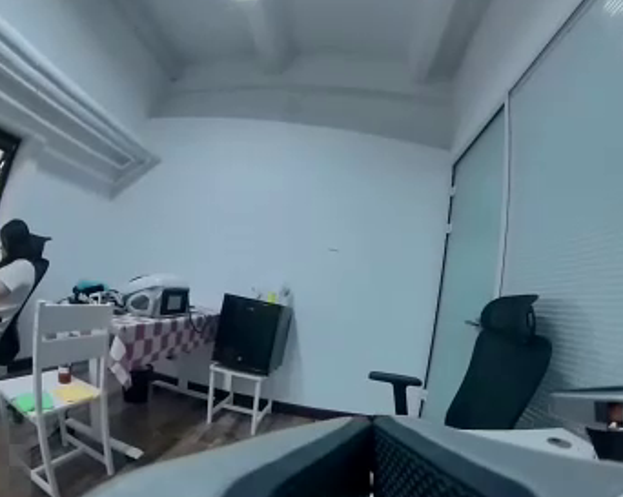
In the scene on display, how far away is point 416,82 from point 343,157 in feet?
4.053

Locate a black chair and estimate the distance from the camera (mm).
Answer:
(503, 363), 759 mm

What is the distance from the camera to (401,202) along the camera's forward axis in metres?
2.262

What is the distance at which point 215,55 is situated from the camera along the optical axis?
2.893m

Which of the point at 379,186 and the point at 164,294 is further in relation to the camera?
the point at 379,186

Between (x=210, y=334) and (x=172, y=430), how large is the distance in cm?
72.2

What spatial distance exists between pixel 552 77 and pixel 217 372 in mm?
2977

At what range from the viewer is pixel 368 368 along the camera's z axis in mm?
2055

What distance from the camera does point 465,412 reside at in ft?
2.766

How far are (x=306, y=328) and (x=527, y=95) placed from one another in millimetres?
2179

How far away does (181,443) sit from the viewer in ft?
4.748

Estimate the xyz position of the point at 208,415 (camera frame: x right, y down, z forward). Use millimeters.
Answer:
(-792, 1176, 1771)

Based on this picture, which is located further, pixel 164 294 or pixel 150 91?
pixel 150 91

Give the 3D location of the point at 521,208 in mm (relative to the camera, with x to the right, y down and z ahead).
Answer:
(959, -216, 1044)

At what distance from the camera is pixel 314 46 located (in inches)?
104.82

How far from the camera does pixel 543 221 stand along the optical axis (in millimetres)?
864

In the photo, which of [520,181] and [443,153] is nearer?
[520,181]

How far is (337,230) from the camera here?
2.300 metres
